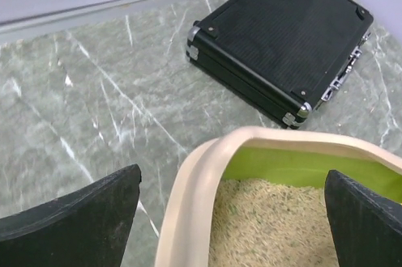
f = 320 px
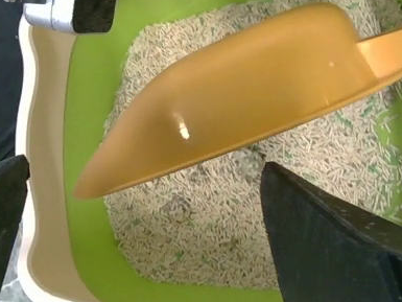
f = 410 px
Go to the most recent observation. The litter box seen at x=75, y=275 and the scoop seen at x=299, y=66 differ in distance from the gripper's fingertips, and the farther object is the litter box.
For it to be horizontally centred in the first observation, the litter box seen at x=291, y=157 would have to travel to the left.
